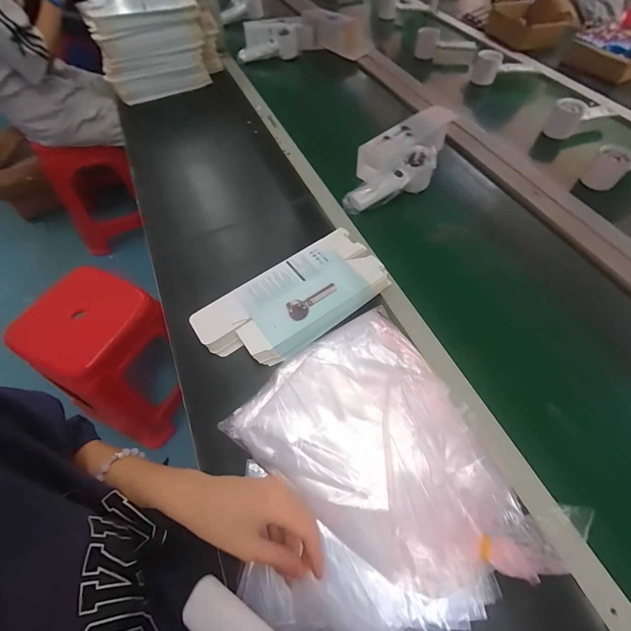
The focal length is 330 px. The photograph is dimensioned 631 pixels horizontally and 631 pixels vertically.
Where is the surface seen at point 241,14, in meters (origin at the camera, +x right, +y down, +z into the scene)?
(-0.220, -0.891, 0.989)

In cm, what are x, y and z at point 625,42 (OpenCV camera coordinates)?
(72.1, -63.3, 78.7)

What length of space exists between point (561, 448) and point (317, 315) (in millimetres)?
739

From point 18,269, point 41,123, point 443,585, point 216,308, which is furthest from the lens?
point 18,269

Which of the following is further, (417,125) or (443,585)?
(417,125)

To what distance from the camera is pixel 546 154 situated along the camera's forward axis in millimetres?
735

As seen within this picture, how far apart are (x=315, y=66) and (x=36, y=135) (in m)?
0.878

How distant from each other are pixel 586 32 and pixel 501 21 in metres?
0.224

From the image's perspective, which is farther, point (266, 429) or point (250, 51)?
point (250, 51)

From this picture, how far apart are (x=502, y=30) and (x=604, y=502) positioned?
49.55 inches

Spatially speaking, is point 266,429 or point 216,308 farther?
point 216,308

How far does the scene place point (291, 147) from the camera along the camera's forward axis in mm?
682

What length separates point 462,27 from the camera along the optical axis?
3.398 feet

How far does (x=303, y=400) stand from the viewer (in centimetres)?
38.0

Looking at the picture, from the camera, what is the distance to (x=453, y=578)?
0.294 metres

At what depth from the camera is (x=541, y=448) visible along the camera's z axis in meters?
0.808

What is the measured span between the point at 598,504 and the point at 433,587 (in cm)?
70.3

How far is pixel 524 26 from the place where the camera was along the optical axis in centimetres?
94.4

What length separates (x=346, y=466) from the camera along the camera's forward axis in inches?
13.43

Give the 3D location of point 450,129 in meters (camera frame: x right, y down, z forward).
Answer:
(0.256, -0.352, 0.634)

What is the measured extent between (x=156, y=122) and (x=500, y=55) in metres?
0.827

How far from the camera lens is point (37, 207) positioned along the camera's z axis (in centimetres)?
138.1

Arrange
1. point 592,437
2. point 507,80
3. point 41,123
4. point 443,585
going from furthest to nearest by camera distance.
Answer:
1. point 41,123
2. point 507,80
3. point 592,437
4. point 443,585
